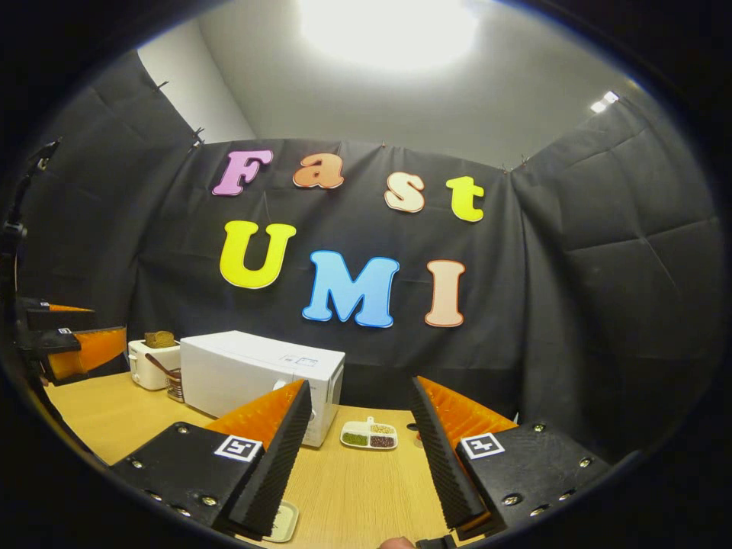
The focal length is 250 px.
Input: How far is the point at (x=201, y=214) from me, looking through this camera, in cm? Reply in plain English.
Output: The z-distance from the camera to the point at (x=201, y=214) is 95.9 centimeters.
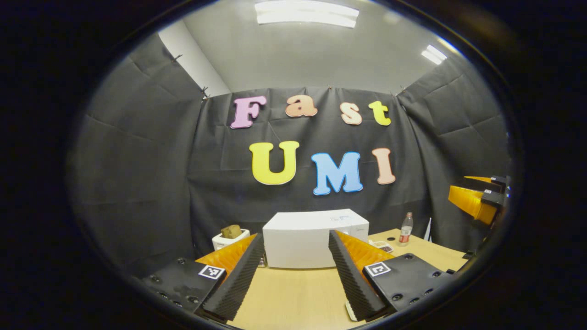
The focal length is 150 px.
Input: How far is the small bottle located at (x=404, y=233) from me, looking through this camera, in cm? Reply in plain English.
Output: The z-distance from the camera to the small bottle located at (x=404, y=233) is 55.8 centimeters.
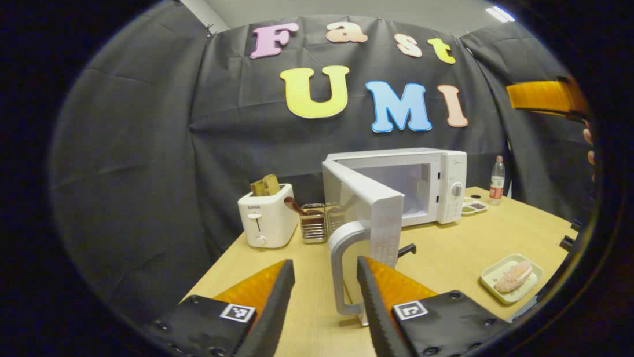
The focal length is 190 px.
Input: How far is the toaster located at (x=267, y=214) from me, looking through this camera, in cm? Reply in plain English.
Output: The z-distance from the camera to the toaster located at (x=267, y=214) is 51.0 centimeters.
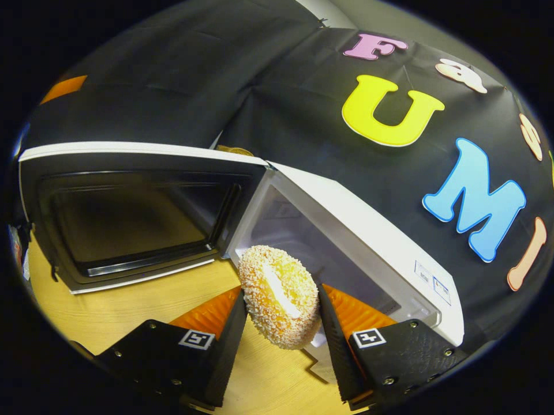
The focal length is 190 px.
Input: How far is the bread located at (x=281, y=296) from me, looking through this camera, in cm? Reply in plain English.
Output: The z-distance from the camera to the bread located at (x=281, y=296) is 11.2 centimeters.
